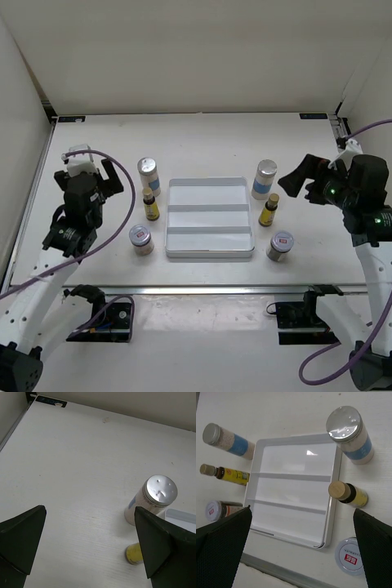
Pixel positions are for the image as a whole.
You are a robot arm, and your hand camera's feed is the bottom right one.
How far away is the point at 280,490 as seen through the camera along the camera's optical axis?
1.643ft

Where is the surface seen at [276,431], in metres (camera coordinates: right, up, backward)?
(-0.054, 0.186, -0.550)

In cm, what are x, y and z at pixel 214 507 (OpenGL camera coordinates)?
(-22.6, -5.0, -51.0)

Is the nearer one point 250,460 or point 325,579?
point 325,579

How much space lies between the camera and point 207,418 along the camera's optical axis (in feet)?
2.582

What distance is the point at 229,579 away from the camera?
112 mm

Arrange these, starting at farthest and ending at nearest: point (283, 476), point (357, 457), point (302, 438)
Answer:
point (283, 476), point (302, 438), point (357, 457)

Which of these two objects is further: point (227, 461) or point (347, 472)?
point (227, 461)

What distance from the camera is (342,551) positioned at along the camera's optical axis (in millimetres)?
293

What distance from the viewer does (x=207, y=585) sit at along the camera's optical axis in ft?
0.292

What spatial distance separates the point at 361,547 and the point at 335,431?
205mm

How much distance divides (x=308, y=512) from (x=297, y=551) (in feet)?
0.346

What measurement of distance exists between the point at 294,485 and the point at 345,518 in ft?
0.553

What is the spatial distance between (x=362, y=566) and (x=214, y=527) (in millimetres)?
255

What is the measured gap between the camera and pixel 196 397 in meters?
0.891

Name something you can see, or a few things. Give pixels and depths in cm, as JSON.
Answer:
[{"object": "tray", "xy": [311, 490], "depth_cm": 44.6}]

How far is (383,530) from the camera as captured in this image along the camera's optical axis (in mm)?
90

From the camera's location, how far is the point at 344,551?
290mm
